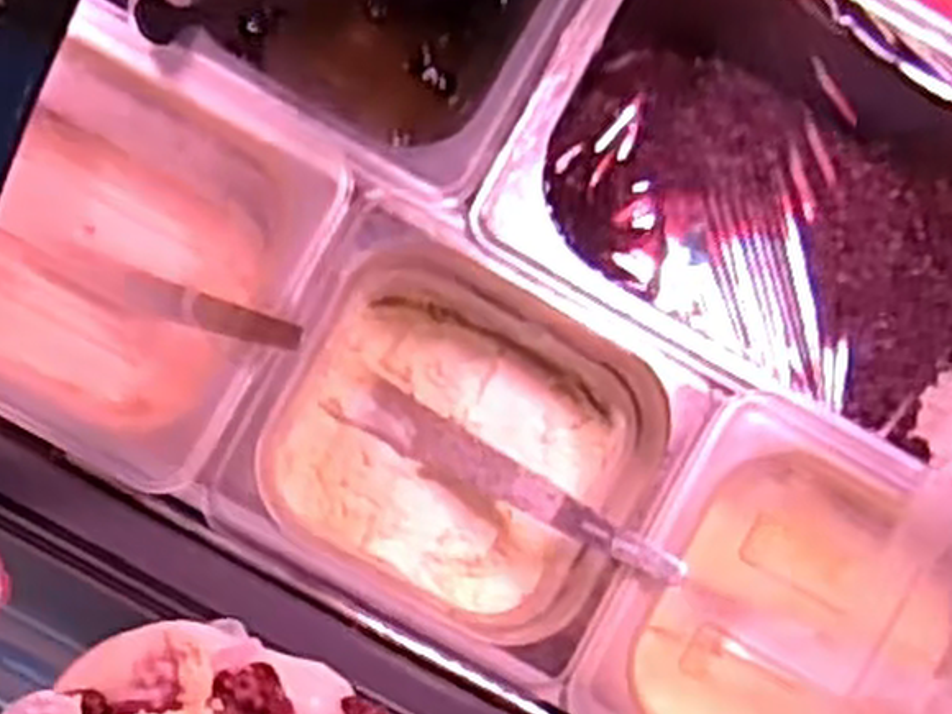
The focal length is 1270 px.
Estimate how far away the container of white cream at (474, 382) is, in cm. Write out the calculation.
Endpoints: (260, 368), (611, 568)
Physical size: about 17.9 cm
Apparent size = sqrt((611 - 260)^2 + (568 - 368)^2) = 404 px
Distance from the camera = focal length * physical size / apparent size = 1270 * 17.9 / 404 = 56.3 cm
